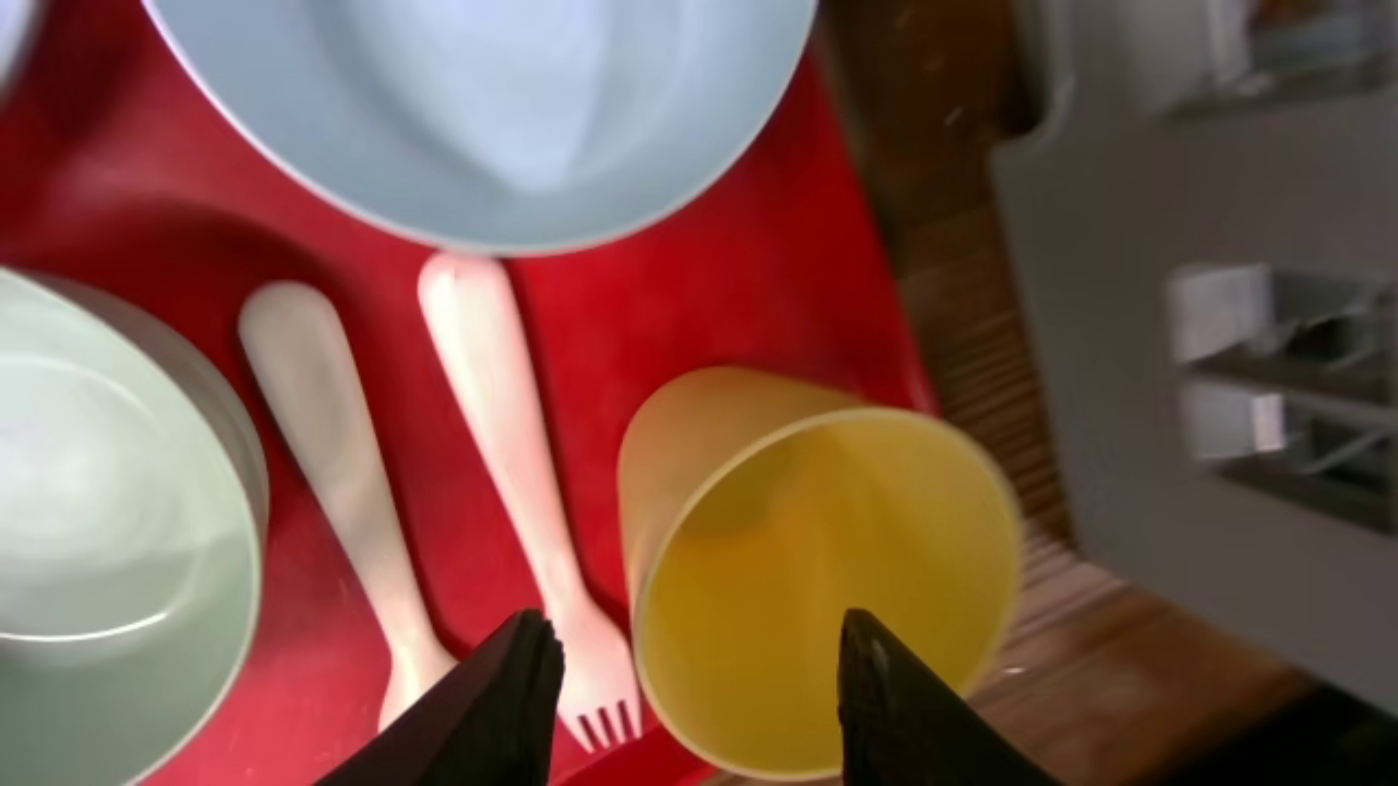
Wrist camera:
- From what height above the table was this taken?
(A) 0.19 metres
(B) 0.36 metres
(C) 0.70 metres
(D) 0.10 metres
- (A)
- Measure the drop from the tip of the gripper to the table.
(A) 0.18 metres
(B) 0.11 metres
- (B)
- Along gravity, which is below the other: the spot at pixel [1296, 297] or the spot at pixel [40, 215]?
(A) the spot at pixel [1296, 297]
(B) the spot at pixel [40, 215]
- (B)
